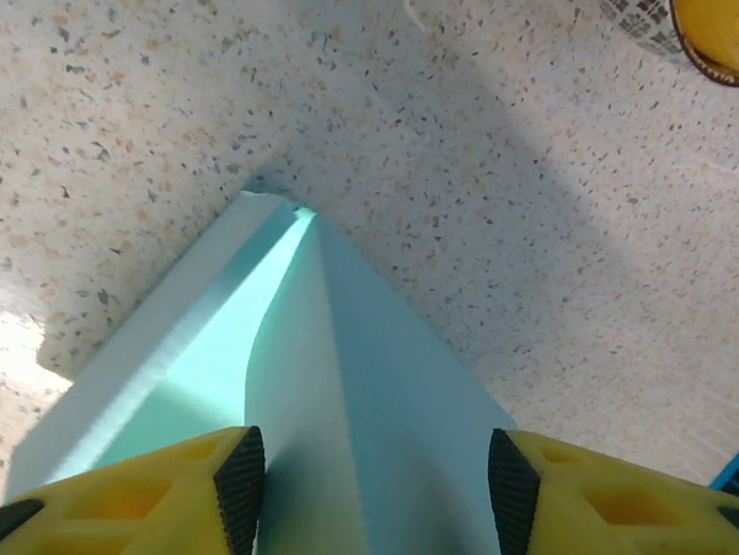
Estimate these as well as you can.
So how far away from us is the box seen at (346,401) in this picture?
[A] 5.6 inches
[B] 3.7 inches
B
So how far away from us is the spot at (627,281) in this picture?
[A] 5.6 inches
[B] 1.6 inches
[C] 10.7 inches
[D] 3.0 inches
C
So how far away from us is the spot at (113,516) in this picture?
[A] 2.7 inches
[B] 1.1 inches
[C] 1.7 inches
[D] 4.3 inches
A
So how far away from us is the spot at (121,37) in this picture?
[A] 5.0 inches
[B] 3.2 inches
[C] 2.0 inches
A
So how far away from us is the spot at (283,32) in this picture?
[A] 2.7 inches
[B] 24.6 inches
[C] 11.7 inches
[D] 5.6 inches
D
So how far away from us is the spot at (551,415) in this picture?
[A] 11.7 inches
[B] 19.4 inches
A
